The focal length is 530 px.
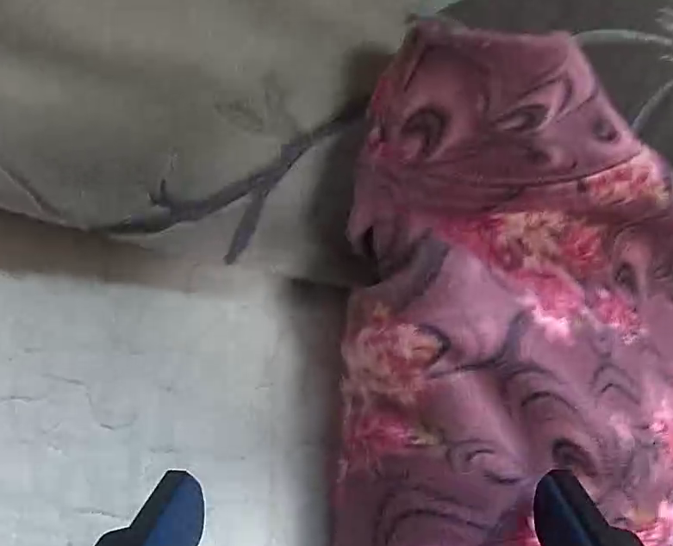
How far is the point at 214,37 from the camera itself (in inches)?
5.89

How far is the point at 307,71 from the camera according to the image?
15.9cm

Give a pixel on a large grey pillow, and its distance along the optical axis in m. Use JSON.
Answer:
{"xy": [187, 31], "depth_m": 0.148}

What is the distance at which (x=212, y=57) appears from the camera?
0.502 ft

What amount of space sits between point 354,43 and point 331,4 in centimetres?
1.5

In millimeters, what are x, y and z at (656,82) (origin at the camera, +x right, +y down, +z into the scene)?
(118, -77, 167)

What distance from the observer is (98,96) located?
6.01 inches

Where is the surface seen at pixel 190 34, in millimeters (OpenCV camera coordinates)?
(-45, -74, 148)

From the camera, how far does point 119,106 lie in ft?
0.509

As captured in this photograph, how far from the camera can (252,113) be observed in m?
0.164

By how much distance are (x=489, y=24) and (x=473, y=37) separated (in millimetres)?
33

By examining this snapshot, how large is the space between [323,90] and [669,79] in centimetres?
13.1

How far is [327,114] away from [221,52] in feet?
0.130

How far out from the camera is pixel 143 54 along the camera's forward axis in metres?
0.149

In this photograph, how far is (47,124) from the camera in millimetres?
153
